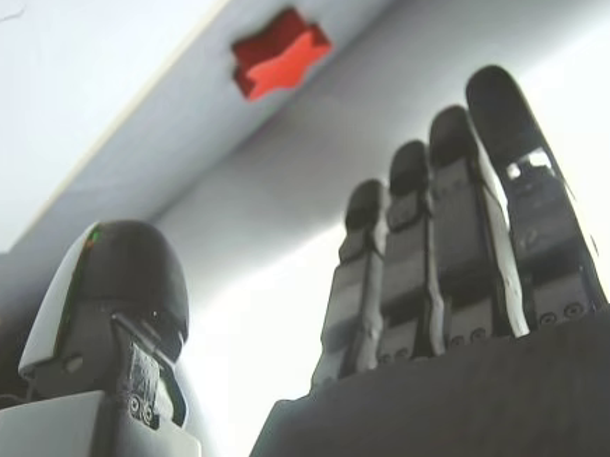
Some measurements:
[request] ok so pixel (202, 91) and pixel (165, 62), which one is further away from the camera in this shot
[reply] pixel (202, 91)
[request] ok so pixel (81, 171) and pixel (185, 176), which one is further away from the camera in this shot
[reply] pixel (185, 176)
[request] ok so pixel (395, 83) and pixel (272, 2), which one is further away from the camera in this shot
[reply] pixel (395, 83)
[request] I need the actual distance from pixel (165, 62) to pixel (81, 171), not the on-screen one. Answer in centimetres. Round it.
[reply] 9
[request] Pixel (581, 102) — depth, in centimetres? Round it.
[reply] 28
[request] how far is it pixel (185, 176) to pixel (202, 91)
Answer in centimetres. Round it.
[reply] 12
